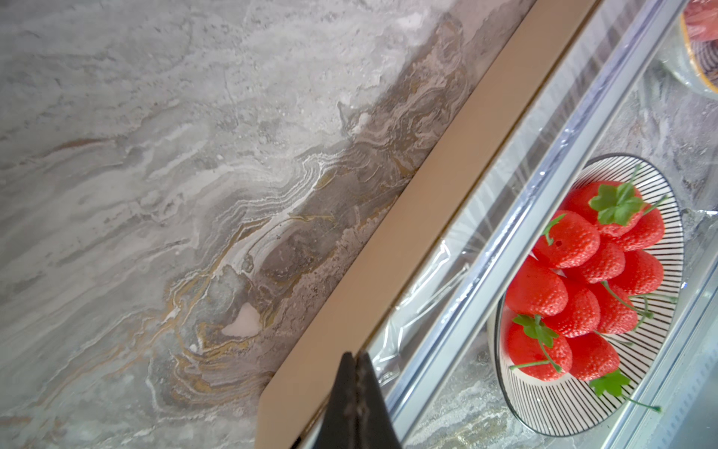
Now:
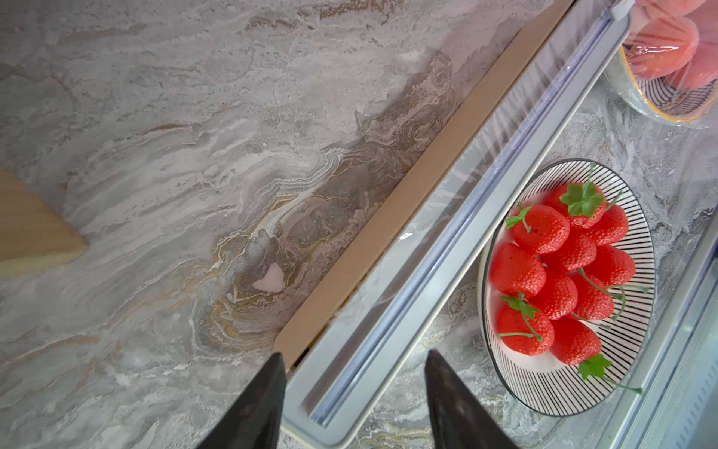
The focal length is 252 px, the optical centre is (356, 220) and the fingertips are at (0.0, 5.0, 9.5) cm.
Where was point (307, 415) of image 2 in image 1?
out of view
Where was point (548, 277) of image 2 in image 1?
[569, 296]
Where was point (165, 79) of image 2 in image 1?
[63, 74]
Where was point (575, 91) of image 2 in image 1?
[629, 74]
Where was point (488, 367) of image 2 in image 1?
[494, 381]
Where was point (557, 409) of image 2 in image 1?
[566, 428]
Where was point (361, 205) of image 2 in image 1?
[350, 223]
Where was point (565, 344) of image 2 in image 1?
[580, 361]
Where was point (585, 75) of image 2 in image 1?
[643, 51]
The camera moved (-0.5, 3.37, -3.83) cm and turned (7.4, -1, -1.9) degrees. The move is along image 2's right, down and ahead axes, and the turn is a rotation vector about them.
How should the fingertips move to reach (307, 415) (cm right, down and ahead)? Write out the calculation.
Same point in image 1: out of view, so can't triangulate
Depth by eye ≈ 12.7 cm
Right of the camera ≈ -2.5 cm
Down from the camera ≈ 9.2 cm
Offset = (right, down, depth) - fingertips = (-2.5, 9.2, 12.7) - (0.0, 5.0, 9.5) = (-2.5, 4.2, 3.2) cm
Between the fingers? no
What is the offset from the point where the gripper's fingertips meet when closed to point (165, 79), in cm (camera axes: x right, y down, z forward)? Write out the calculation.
Same point in image 1: (63, 74)
Lens distortion: small
Without the rotation = (63, 74) rotated by (-7.4, 1, 1.9) degrees = (95, 108)
Shift in x = 95 - 165 = -70 px
Pixels from centre = 95 - 356 = -261 px
Depth = (focal length × move right - pixels from centre × move ahead) / shift = (252 × (-0.5) - (-261) × (-3.83)) / (-70) = (-126 - 999.63) / (-70) = -1125.63 / (-70) = 16.1 cm
Right of the camera ≈ -12.2 cm
Down from the camera ≈ -8.4 cm
Offset = (right, down, depth) - fingertips = (-12.2, -8.4, 16.1) - (0.0, 5.0, 9.5) = (-12.2, -13.4, 6.6) cm
Between the fingers? no
